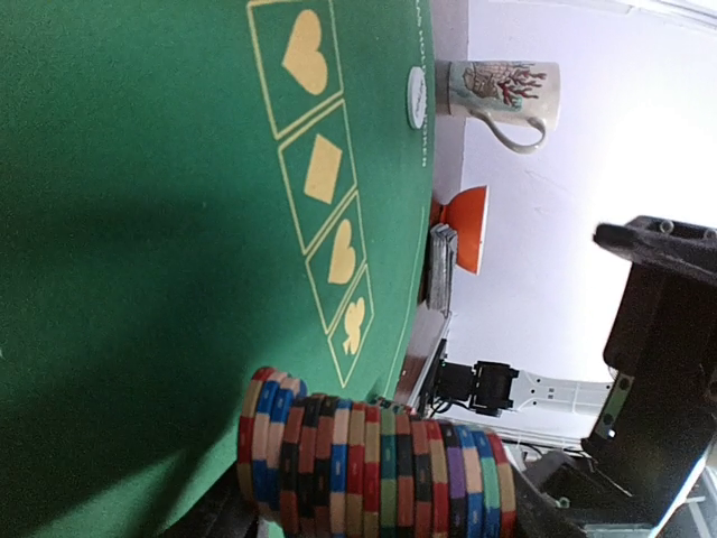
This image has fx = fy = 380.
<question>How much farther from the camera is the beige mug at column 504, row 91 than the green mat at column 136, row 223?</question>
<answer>0.331 metres.</answer>
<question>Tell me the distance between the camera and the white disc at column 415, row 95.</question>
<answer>0.244 metres.</answer>
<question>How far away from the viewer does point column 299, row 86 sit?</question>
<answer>0.112 metres.</answer>
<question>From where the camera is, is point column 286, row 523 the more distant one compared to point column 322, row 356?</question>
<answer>No.</answer>
